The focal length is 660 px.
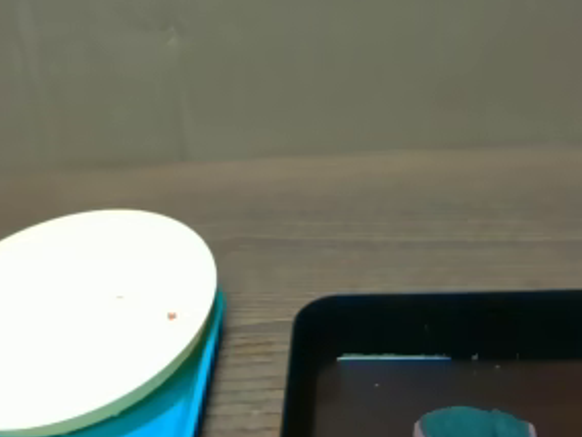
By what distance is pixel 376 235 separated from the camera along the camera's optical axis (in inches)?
19.63

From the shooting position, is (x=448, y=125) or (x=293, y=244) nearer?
(x=293, y=244)

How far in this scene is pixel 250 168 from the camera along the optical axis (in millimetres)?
628

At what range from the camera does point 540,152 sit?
0.60 meters

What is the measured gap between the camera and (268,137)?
639 mm

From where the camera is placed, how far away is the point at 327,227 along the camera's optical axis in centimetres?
51.7

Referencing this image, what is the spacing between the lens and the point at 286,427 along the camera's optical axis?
0.30 meters

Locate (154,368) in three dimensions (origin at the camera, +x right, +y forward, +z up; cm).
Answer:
(-7.4, 36.4, -8.1)

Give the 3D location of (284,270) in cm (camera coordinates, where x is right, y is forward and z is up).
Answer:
(-0.5, 47.0, -3.6)

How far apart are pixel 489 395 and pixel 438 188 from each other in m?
0.24

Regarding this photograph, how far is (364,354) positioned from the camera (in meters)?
0.38

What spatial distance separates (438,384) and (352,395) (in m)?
0.04

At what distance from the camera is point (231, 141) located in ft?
2.12

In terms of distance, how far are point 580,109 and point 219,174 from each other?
33.3 cm

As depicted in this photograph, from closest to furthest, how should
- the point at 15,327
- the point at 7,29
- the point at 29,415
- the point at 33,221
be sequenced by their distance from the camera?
the point at 29,415, the point at 15,327, the point at 33,221, the point at 7,29

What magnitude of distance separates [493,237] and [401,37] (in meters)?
0.21

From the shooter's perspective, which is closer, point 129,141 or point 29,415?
point 29,415

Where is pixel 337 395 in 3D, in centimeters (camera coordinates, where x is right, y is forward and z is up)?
(2.4, 35.4, -9.1)

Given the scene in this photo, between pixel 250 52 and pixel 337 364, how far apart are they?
13.09 inches

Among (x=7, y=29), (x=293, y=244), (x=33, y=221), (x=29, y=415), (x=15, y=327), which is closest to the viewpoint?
(x=29, y=415)

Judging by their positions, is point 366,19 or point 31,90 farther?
point 31,90

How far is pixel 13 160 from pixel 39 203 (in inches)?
4.26

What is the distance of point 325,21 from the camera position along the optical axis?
1.912ft
